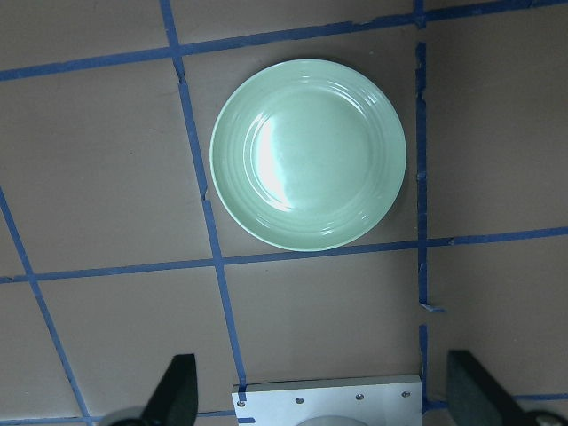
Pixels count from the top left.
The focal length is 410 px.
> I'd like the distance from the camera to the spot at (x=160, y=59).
Around 41.1cm
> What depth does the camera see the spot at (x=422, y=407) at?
Around 55.5cm
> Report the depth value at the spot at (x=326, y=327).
Around 51.8cm
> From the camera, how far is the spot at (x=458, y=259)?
Around 47.4cm
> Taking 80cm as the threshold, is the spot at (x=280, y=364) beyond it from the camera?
No
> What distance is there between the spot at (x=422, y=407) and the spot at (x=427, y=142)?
Around 36.3cm
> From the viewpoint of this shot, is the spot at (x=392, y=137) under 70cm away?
Yes
